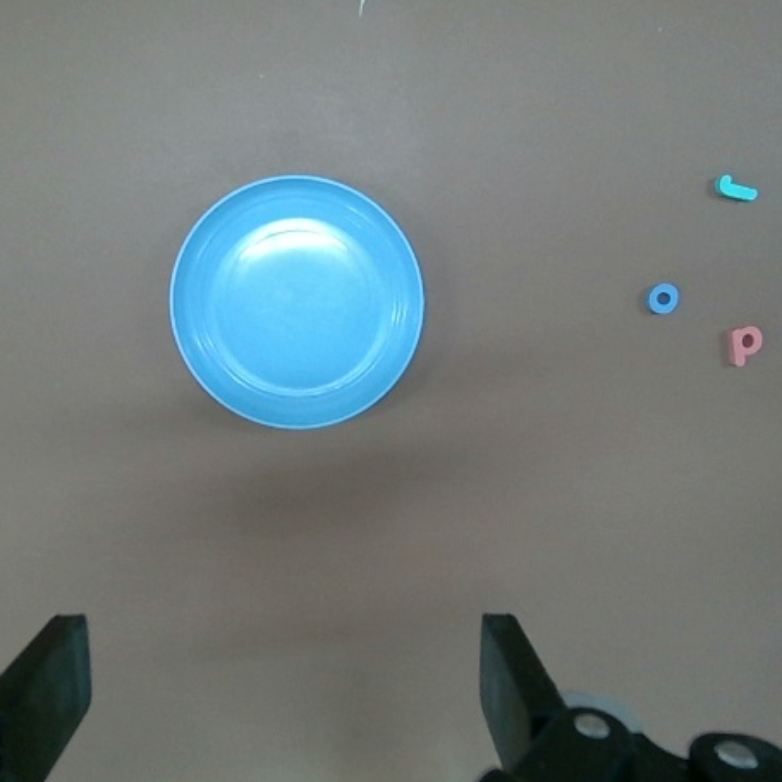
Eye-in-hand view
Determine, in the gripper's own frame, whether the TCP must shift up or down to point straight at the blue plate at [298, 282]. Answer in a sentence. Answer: It's up.
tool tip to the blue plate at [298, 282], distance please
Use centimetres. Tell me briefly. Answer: 39.4 cm away.
